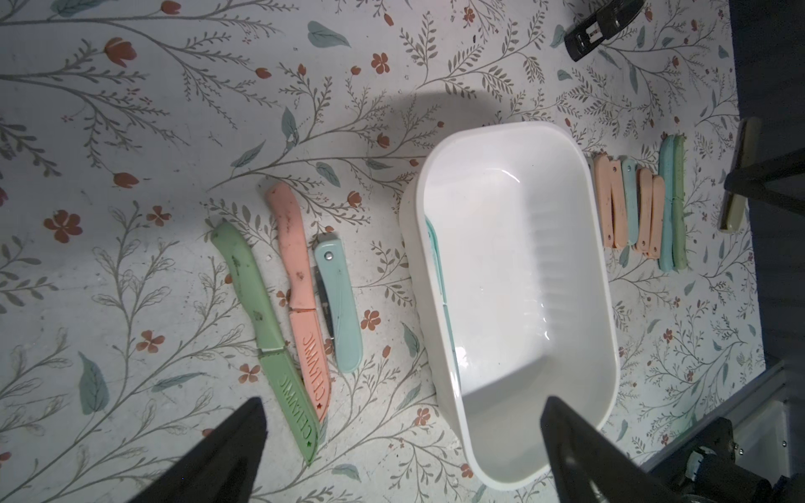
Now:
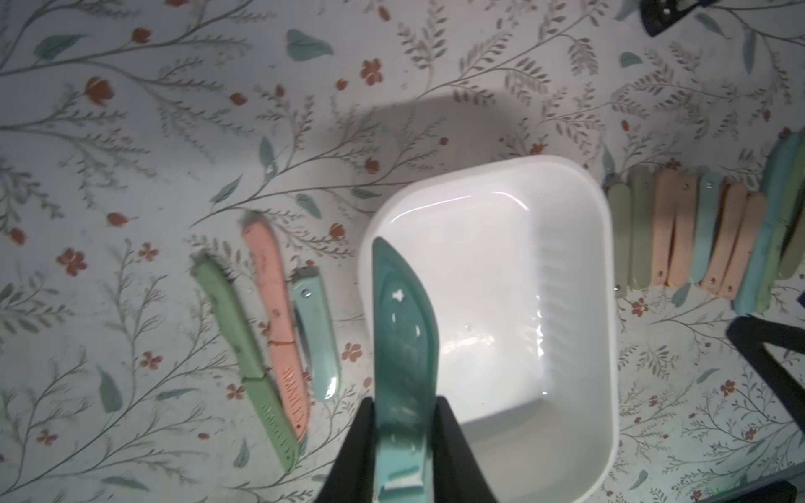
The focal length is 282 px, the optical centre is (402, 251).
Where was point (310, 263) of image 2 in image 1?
[329, 229]
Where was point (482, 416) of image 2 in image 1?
[497, 378]
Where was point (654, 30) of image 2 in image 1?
[576, 57]
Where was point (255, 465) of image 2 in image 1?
[269, 463]
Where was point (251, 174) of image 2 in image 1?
[273, 141]
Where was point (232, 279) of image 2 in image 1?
[251, 245]
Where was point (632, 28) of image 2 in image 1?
[562, 53]
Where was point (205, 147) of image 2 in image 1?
[228, 114]
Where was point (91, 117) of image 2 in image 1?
[107, 74]
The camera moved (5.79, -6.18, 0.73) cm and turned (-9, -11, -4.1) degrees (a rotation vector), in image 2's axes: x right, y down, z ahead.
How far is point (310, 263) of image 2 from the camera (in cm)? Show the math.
Same point in image 1: (329, 229)
Lens distortion: small
Corrected for the turn = (329, 229) rotated by (9, 11, 4.1) degrees = (387, 181)
Disparity in y = 181 - 263 = -82 px
Pixels from centre = 181 - 251 = -70 px
Depth = (focal length × move down - pixels from centre × move ahead) / disparity = (282 × (-6.18) - (-70) × 0.73) / (-82) = (-1742.76 - (-51.1)) / (-82) = -1691.66 / (-82) = 20.6 cm
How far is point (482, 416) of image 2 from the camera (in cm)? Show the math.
Same point in image 1: (497, 378)
Lens distortion: small, but non-square pixels can throw off triangulation
Estimated depth ≈ 25.9 cm
